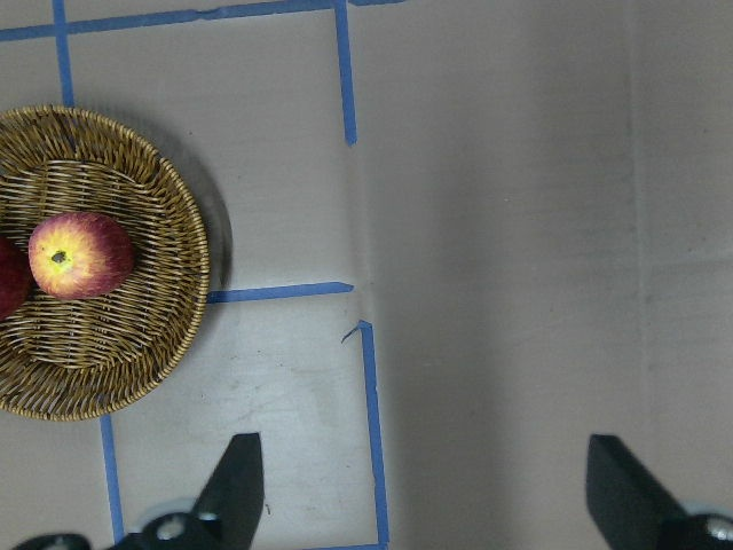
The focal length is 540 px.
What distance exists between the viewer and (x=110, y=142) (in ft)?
1.437

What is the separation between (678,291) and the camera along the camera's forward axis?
1.517 ft

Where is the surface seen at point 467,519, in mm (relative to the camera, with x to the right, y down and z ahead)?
(83, 223, 485)

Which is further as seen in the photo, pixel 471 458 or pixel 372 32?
pixel 471 458

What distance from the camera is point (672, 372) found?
1.542 ft

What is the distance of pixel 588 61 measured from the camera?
443 mm

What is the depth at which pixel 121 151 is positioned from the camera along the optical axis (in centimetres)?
44.1

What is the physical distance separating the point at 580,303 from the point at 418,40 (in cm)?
26.2

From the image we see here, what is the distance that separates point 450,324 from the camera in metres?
0.468

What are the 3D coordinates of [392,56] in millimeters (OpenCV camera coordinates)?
(13, -182, 447)

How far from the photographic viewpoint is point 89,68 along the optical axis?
17.79 inches

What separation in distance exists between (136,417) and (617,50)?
52.1cm

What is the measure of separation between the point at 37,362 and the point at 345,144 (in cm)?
32.9

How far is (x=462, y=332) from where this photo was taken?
0.469 m

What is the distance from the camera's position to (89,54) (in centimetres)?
45.1

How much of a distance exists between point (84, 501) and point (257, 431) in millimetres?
174

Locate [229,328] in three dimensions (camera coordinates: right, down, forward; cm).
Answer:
(-12.9, 4.7, 47.1)

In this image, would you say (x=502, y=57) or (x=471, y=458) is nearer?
(x=502, y=57)

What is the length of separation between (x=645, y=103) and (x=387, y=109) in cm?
21.5

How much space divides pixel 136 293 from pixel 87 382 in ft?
0.288
